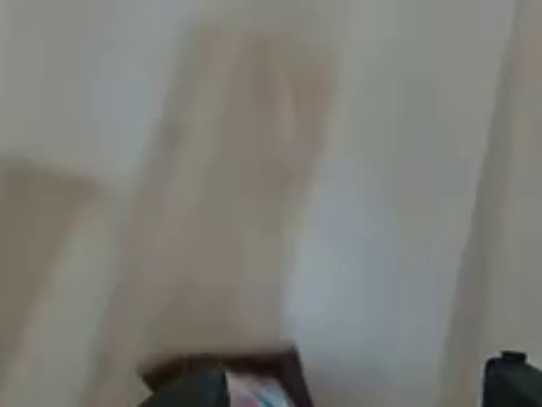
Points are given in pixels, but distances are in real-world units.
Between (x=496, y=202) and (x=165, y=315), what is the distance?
9.3 cm

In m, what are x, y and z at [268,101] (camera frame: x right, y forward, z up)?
(-0.001, 0.214, 0.027)

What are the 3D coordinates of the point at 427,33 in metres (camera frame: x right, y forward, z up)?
(0.043, 0.221, 0.047)

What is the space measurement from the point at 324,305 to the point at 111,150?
0.224 ft

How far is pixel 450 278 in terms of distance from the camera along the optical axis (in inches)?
8.24

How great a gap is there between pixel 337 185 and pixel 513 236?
0.050 m

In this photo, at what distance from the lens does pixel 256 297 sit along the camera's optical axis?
20.5cm

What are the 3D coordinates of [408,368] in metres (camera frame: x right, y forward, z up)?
(0.036, 0.204, -0.043)

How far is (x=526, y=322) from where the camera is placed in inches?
8.22

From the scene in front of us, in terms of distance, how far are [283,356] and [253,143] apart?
0.185 feet

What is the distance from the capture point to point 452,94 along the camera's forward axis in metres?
0.218

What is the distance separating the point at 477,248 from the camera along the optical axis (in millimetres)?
211

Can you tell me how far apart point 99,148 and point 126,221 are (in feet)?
0.067

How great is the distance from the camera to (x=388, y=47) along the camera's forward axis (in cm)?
21.9

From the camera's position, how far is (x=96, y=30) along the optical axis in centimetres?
21.4

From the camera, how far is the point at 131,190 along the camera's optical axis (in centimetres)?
20.7

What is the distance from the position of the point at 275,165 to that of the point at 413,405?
0.072 metres

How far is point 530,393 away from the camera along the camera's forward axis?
91 millimetres
